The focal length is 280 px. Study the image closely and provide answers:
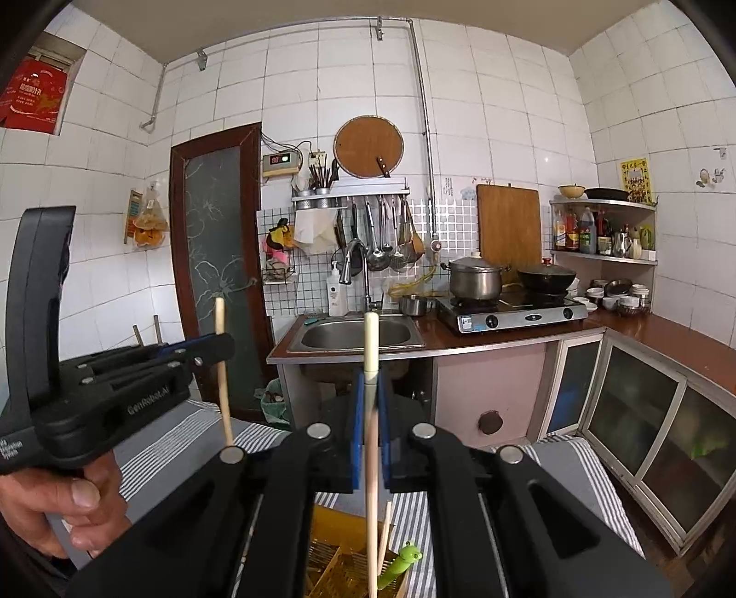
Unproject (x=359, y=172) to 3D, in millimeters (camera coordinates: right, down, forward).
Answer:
(-49, -678, 1366)

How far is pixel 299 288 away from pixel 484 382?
1.040 metres

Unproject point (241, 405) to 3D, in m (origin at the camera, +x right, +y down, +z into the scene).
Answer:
(-0.856, 0.695, 1.683)

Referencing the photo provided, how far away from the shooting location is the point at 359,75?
124.8 centimetres

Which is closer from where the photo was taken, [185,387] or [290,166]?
[185,387]

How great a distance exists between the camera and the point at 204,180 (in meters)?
1.370

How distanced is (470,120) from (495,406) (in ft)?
5.040

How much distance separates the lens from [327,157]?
4.424ft

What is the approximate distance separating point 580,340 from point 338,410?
4.397 ft

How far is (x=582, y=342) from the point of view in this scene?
101.3cm

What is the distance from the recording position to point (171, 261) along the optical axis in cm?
145.5

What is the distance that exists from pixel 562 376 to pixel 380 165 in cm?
137.4

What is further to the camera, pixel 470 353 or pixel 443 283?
pixel 443 283

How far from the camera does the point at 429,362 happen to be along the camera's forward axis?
40.59 inches

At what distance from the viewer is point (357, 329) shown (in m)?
1.289

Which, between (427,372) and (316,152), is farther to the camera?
(316,152)

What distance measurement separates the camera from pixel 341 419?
8.8 centimetres
